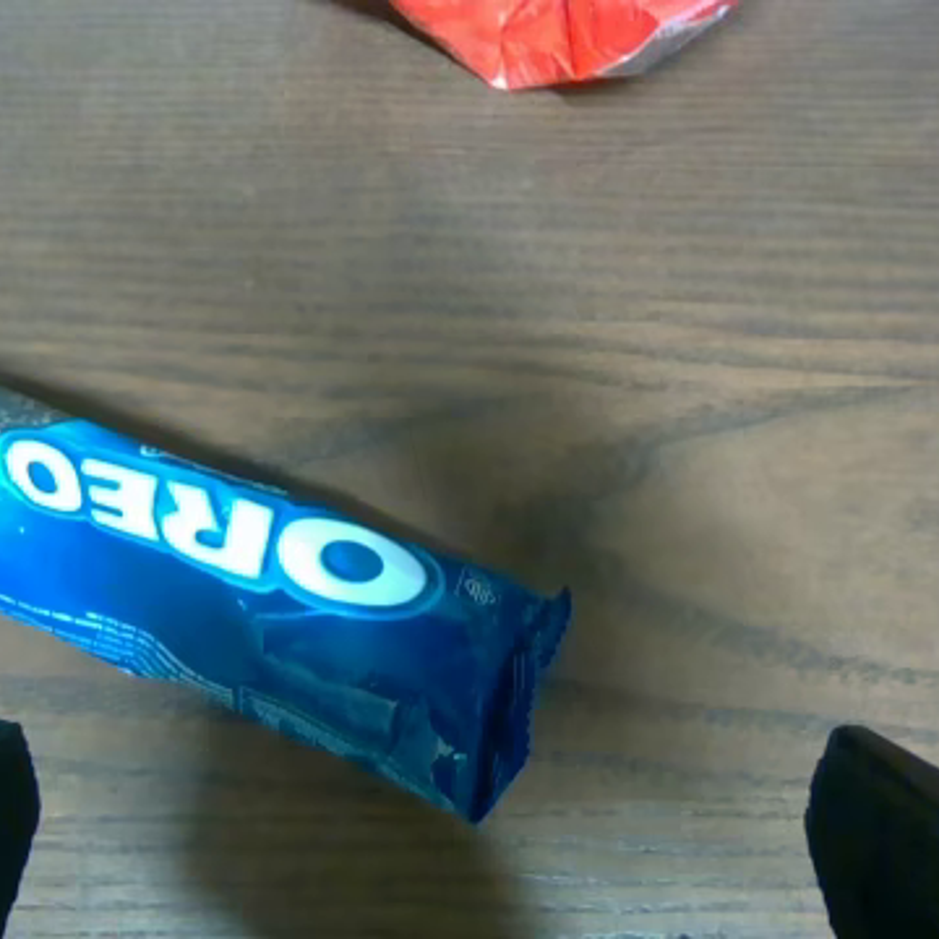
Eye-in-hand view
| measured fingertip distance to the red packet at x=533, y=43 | 21 cm |
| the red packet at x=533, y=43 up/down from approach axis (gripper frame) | up 8 cm |
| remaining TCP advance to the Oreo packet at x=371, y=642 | 6 cm |
